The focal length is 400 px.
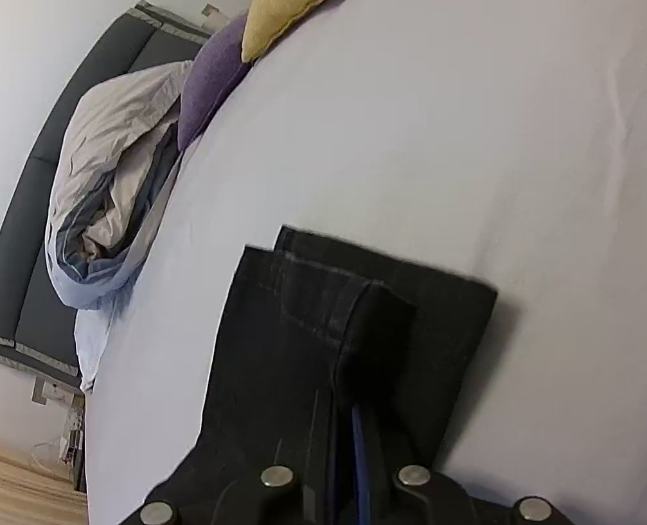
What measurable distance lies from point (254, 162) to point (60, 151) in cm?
184.2

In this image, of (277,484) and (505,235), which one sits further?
(505,235)

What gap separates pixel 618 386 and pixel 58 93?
248.8 centimetres

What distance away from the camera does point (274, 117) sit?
19.49 inches

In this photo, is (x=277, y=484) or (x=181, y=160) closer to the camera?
(x=277, y=484)

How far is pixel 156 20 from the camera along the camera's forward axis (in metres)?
1.896

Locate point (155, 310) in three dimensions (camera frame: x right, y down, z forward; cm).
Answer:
(-28.0, 7.5, 61.7)

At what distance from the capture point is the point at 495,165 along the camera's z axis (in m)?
0.166

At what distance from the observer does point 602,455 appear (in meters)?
0.080

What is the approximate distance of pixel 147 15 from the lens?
1874 mm

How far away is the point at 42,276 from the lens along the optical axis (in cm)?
168.9

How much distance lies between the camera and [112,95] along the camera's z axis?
1172 millimetres

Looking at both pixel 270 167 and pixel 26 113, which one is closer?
pixel 270 167

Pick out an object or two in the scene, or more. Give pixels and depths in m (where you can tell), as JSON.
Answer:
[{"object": "rumpled grey duvet", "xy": [115, 192], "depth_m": 1.010}, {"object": "black jeans", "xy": [312, 314]}, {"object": "dark headboard", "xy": [37, 211], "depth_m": 1.669}, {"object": "purple cushion", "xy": [212, 77], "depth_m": 0.922}]

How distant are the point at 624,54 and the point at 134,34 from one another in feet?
7.974

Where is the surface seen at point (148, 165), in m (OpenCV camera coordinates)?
(-0.522, -0.298, 1.085)

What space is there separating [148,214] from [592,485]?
1112 millimetres

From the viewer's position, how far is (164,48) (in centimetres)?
189.9
